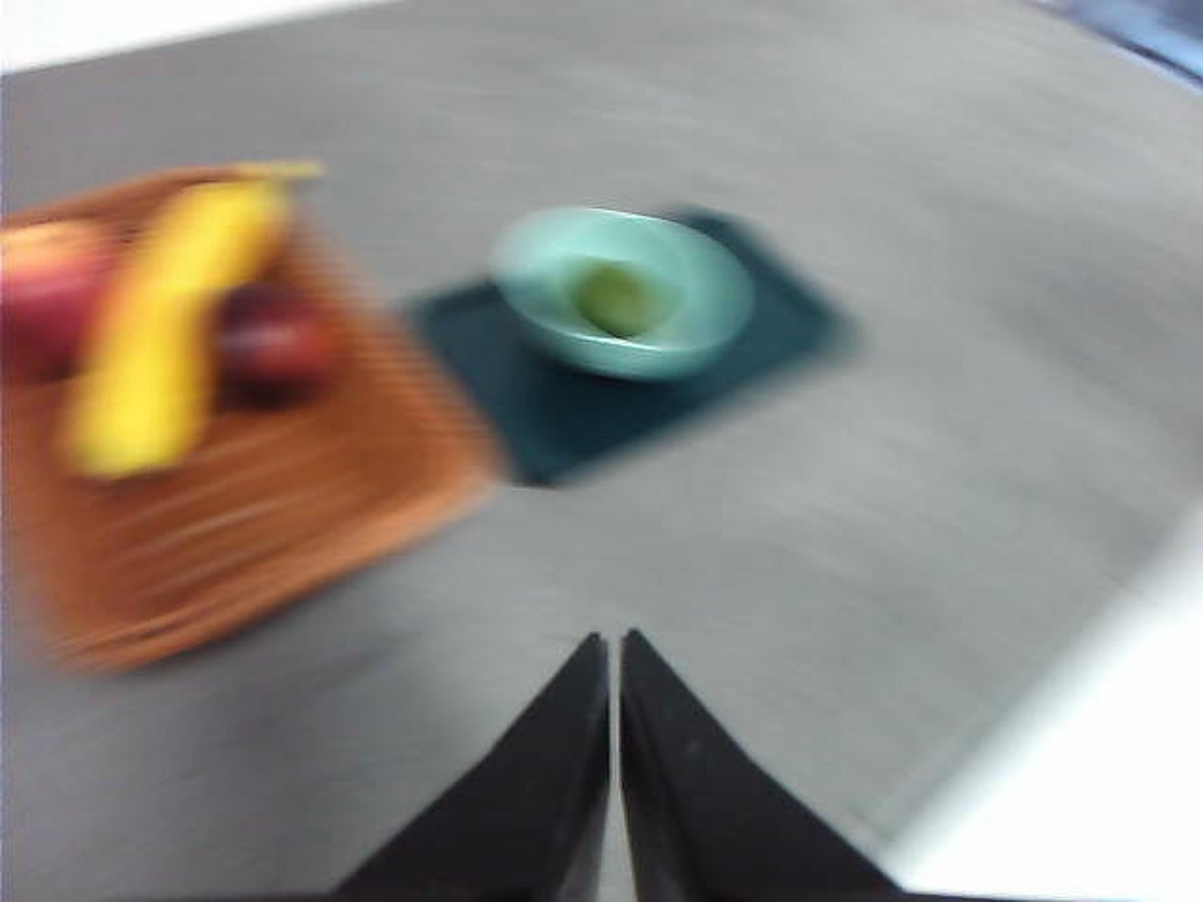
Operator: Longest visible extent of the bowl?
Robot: Approximately 6.9 inches.
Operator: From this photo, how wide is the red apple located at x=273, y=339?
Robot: Approximately 2.3 inches.
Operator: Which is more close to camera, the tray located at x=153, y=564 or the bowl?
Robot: The tray.
